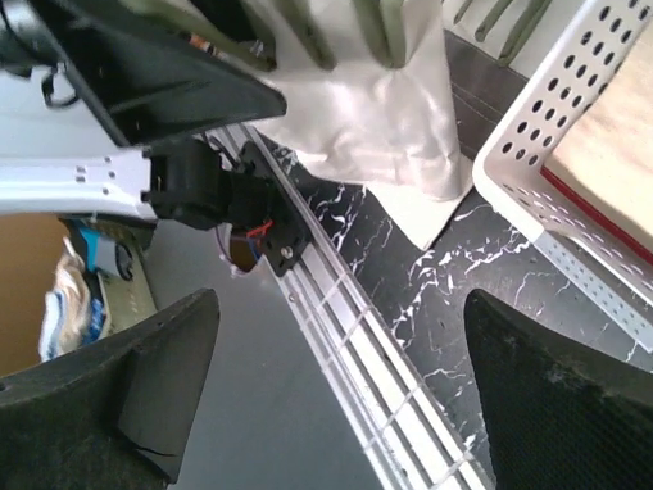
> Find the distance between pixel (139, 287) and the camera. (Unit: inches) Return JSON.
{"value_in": 33.1}
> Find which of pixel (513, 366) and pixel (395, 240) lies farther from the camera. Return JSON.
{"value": "pixel (395, 240)"}
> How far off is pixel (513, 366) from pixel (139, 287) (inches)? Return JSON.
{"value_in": 32.1}
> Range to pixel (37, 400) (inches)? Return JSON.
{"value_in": 2.7}
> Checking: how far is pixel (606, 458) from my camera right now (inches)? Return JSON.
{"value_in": 2.7}
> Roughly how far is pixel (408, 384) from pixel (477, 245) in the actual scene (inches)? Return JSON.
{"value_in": 5.3}
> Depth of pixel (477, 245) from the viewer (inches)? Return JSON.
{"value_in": 15.6}
